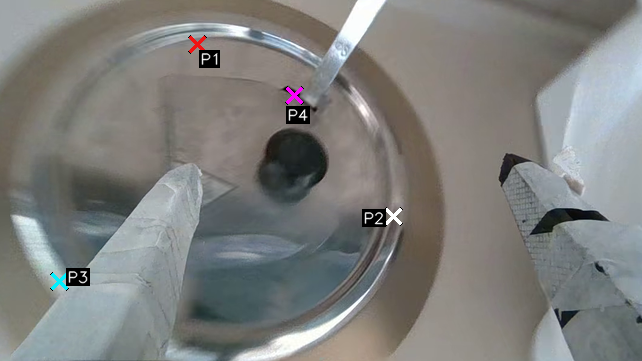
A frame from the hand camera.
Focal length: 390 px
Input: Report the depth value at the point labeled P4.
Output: 30.4cm.
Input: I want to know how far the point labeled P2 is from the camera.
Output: 28.2cm.
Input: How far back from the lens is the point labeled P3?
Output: 21.4cm.
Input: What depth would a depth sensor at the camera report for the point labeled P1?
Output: 29.6cm.
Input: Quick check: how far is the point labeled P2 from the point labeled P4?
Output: 12.0cm.
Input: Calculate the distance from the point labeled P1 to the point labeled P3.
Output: 18.6cm.
